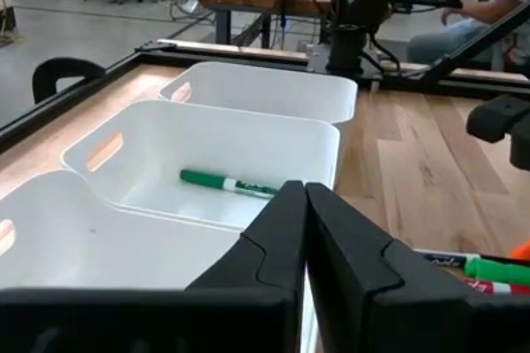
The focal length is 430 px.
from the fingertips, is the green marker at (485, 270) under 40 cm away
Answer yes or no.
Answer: Yes
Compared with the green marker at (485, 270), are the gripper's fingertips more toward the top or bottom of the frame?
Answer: Top
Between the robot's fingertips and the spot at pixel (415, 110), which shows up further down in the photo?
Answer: The robot's fingertips
